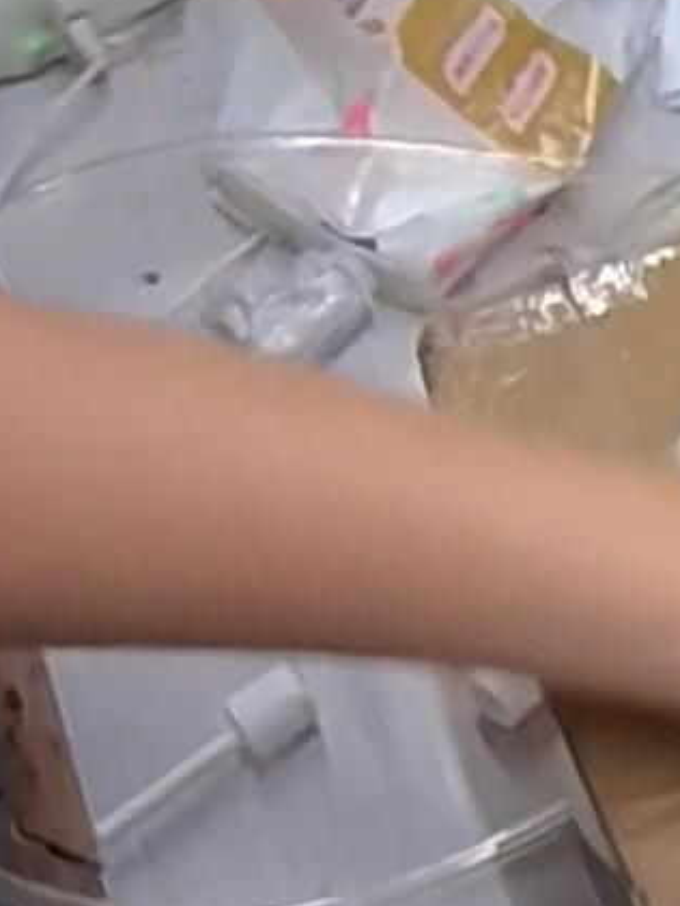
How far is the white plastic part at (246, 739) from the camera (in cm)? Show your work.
Opposite edges: (99, 849), (307, 688)
Real size ~ 7.1 cm
Size in pixels = sqrt((307 - 99)**2 + (849 - 688)**2) = 263 px
Focal length ~ 1520 px
Distance from the camera = focal length * real size / size in pixels = 1520 * 7.1 / 263 = 41.0 cm
